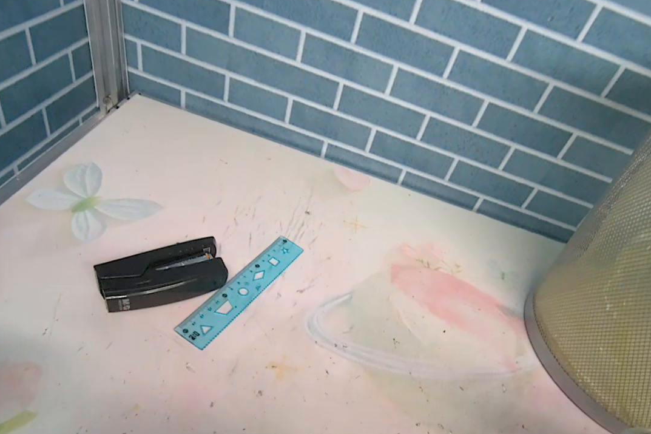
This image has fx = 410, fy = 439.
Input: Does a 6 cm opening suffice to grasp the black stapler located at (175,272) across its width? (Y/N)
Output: Y
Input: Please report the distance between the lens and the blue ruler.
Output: That's 35.7 cm.
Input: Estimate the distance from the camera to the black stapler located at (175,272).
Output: It's 34.9 cm away.
